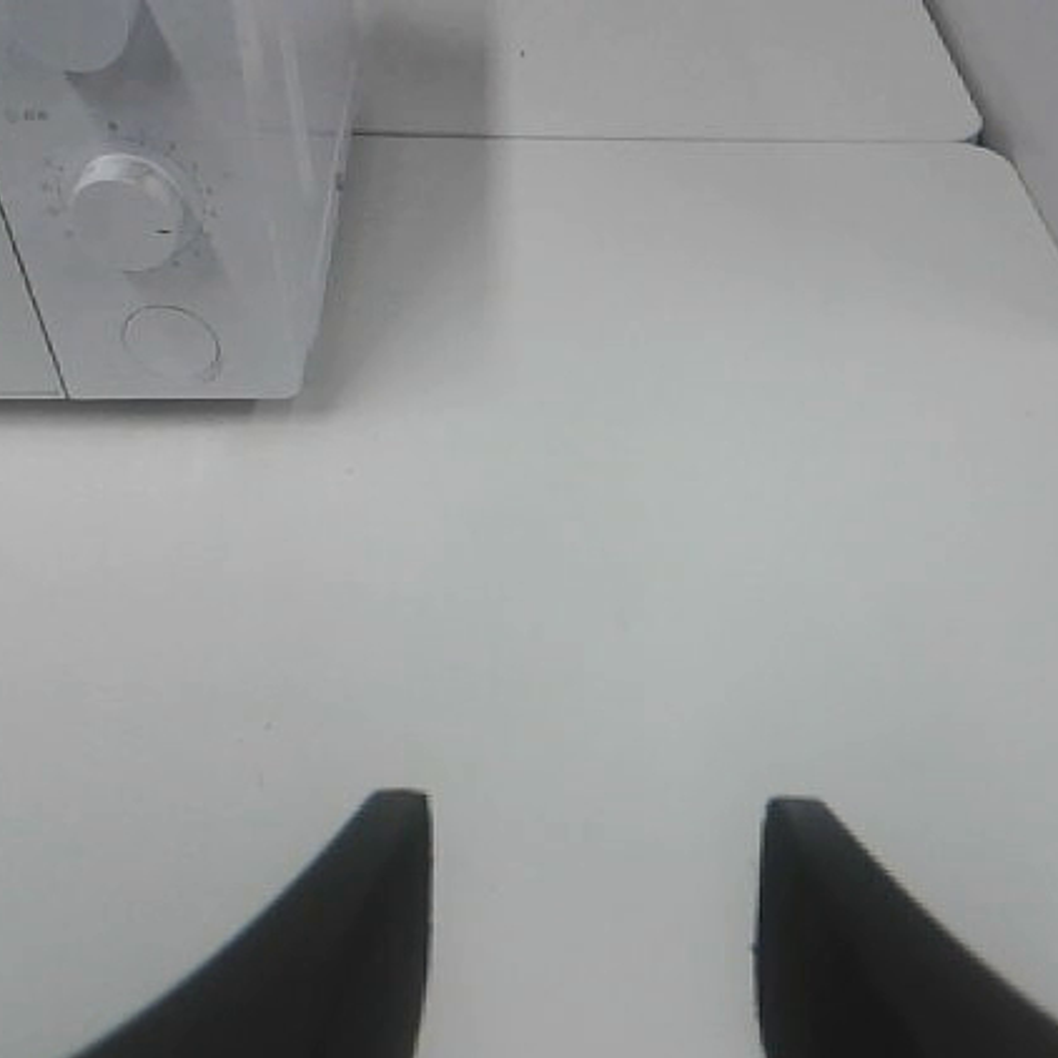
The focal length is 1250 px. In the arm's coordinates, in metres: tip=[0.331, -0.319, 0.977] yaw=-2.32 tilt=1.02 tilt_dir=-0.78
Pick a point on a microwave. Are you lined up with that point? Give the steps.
Microwave: at (56, 204)
Spot straight below the gripper: below the image
Gap right in the image ≈ -0.177 m
Gap up in the image ≈ 0.321 m
Image right, in the arm's axes = (cos(yaw), sin(yaw)) = (cos(-2.32), sin(-2.32)) = (-0.681, -0.732)
Image up, in the arm's axes = (-sin(yaw), cos(yaw)) = (0.732, -0.681)
Move = gap right × image right + gap up × image up = -0.177 × (-0.681, -0.732) + 0.321 × (0.732, -0.681) = (0.356, -0.089) m
New position = tip + move = (0.331, -0.319) + (0.356, -0.089) = (0.687, -0.408) m
Distance to move = √(0.356² + (-0.089)²) = 0.367 m
Lined up (within 0.02 m)? 0.367 ≥ 0.02, so no
